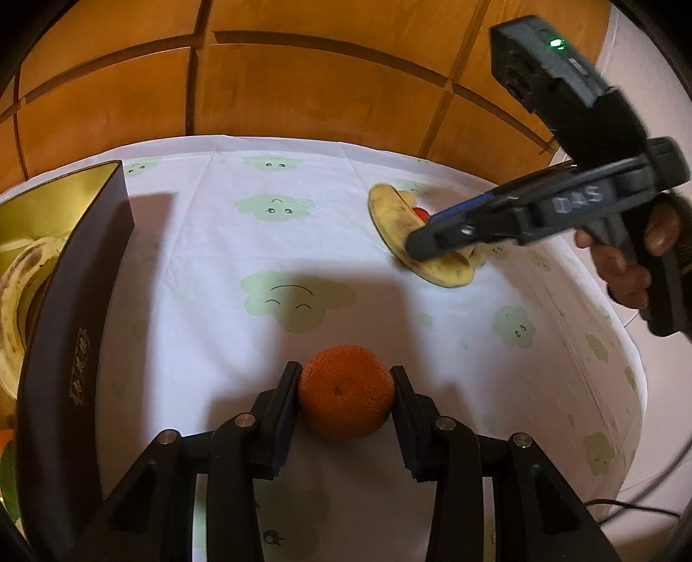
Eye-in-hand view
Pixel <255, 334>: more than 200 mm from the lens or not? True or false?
false
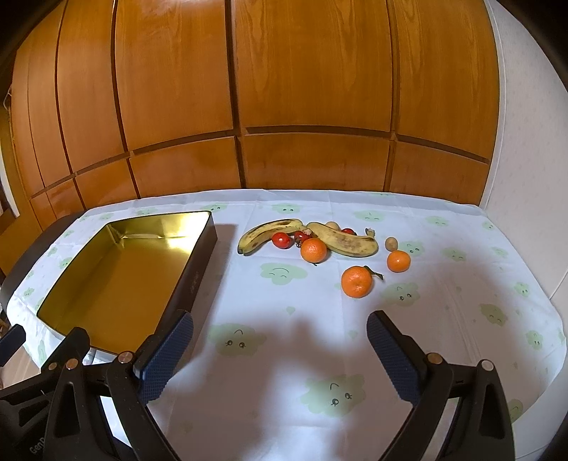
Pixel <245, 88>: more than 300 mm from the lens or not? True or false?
true
